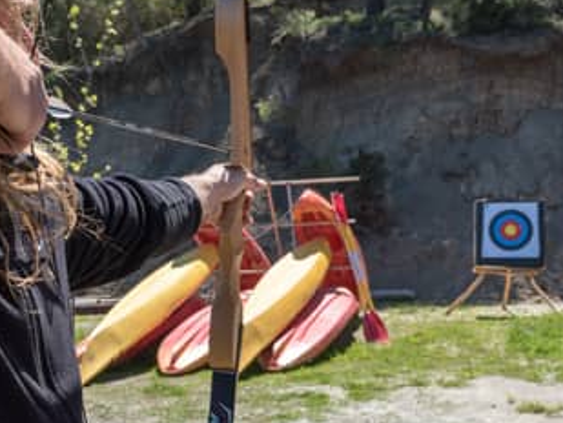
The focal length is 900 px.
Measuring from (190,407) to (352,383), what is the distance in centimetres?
142

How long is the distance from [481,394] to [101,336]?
3836 millimetres

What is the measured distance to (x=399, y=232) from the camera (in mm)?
17678

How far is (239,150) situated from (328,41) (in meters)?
17.6

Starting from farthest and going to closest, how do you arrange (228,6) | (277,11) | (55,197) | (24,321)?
(277,11) → (228,6) → (55,197) → (24,321)

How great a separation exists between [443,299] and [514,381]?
8941 mm

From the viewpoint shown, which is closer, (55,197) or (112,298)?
(55,197)

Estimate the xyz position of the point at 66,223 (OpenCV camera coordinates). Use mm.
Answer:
(-291, 16, 1201)

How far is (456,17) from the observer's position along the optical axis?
1813 centimetres

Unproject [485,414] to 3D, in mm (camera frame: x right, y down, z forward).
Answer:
(1404, 1409, 6237)

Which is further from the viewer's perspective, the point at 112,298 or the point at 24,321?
the point at 112,298

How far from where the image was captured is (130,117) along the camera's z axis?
71.8ft

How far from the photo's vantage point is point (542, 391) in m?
6.98

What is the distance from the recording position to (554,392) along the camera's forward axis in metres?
6.90

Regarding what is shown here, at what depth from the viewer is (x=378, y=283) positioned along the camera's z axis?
17512mm

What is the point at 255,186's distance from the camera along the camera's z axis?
2.05 metres

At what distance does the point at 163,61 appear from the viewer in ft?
71.4

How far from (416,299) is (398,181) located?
2.73 meters

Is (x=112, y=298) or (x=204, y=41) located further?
(x=204, y=41)

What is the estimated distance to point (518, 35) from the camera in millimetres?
17698

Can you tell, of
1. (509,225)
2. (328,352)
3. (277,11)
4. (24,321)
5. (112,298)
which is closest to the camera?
(24,321)

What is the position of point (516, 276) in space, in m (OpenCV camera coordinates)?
(3.70, 1.05, 14.52)

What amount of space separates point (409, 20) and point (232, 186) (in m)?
17.3
